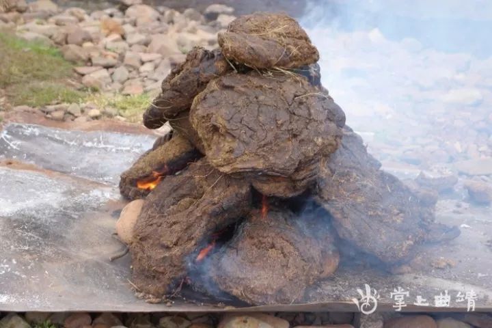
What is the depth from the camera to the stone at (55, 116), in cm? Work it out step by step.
Edge pixels: (48, 114), (64, 116)
True span across the line of sight ≈ 21.0 cm
Span in pixels = √((64 − 48)² + (116 − 114)²) = 16 px
Focal length ≈ 600 px
Distance from the camera = focal length × true span ÷ span in pixels = 600 × 21.0 ÷ 16 = 787.5 cm
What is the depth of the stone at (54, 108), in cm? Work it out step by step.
Edge pixels: (41, 109), (69, 104)
True span across the line of sight ≈ 37.3 cm
Span in pixels = √((69 − 41)² + (109 − 104)²) = 28 px
Distance from the camera = focal length × true span ÷ span in pixels = 600 × 37.3 ÷ 28 = 799.3 cm
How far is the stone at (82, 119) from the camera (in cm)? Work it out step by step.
Edge pixels: (74, 119), (89, 119)
True span across the line of sight ≈ 20.6 cm
Span in pixels = 89 − 74 = 15 px
Distance from the camera = focal length × true span ÷ span in pixels = 600 × 20.6 ÷ 15 = 824.0 cm
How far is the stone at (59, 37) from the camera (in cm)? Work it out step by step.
Edge pixels: (51, 37), (66, 37)
True span across the line of sight ≈ 30.2 cm
Span in pixels = 66 − 51 = 15 px
Distance from the camera = focal length × true span ÷ span in pixels = 600 × 30.2 ÷ 15 = 1208.0 cm
